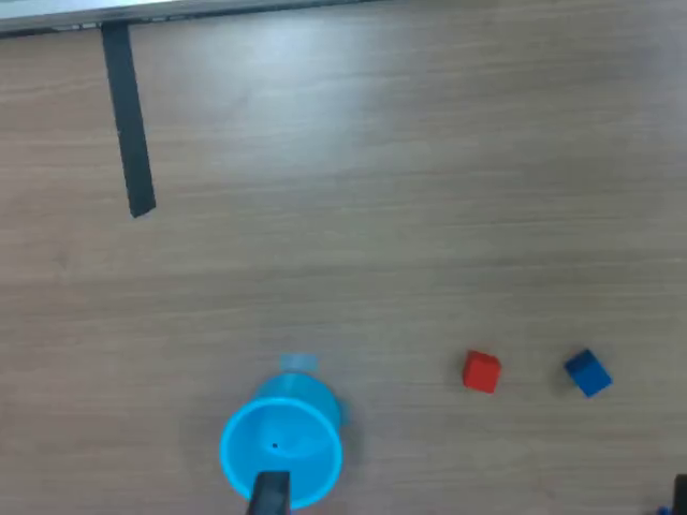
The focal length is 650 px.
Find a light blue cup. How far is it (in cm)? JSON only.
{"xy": [284, 429], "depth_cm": 60.0}
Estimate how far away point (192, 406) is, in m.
0.610
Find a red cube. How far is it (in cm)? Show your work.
Pixel: (480, 372)
Endpoints: (476, 390), (486, 354)
Apparent span = √((486 − 476)² + (390 − 354)²) = 37 px
Physical span ≈ 3.1 cm
Distance = focal length × physical span ÷ apparent span = 650 × 3.1 ÷ 37 = 54.5 cm
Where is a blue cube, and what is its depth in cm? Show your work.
Pixel: (587, 372)
Endpoints: (576, 382), (600, 364)
Apparent span = √((600 − 576)² + (382 − 364)²) = 30 px
Physical span ≈ 2.4 cm
Distance = focal length × physical span ÷ apparent span = 650 × 2.4 ÷ 30 = 52.0 cm
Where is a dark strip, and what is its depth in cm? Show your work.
Pixel: (115, 32)
Endpoints: (115, 121), (141, 117)
Apparent span = √((141 − 115)² + (121 − 117)²) = 26 px
Physical span ≈ 2.3 cm
Distance = focal length × physical span ÷ apparent span = 650 × 2.3 ÷ 26 = 57.5 cm
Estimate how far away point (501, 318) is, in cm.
56.7
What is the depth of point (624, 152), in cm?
52.8
